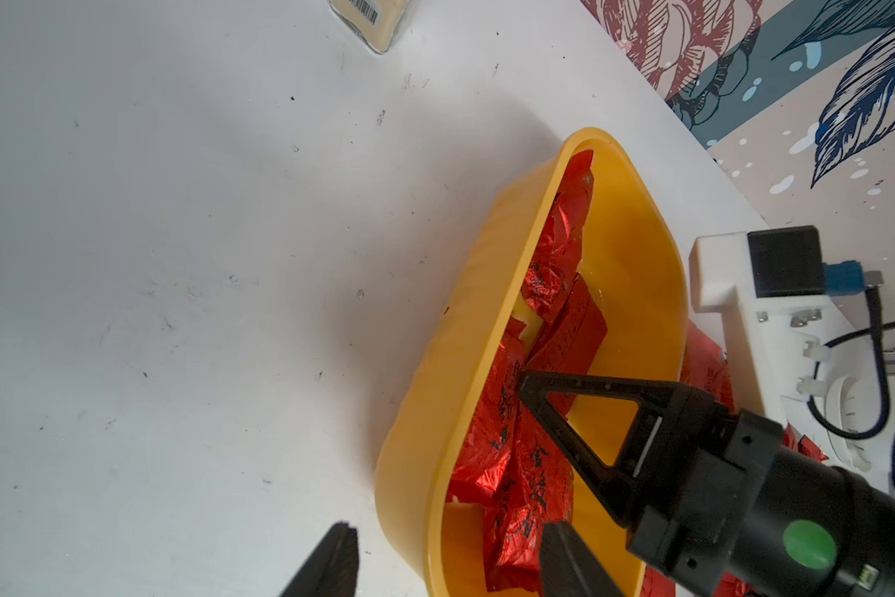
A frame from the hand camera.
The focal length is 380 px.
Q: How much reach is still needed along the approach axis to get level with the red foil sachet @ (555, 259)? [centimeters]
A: 15.2 cm
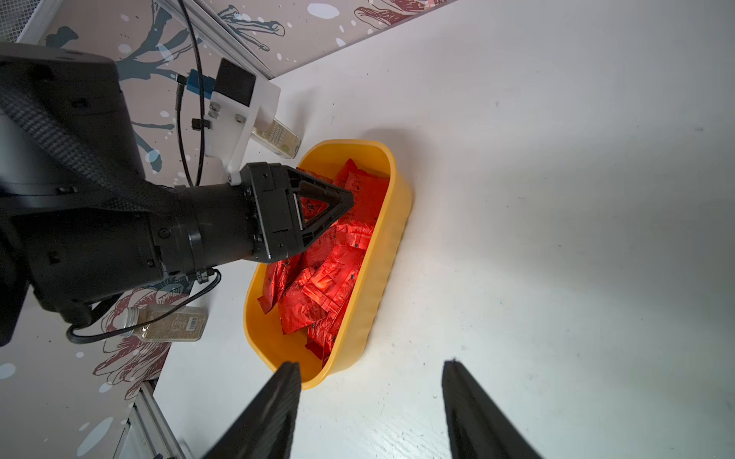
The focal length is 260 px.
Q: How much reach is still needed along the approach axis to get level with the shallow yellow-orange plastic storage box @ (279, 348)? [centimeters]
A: 14.4 cm
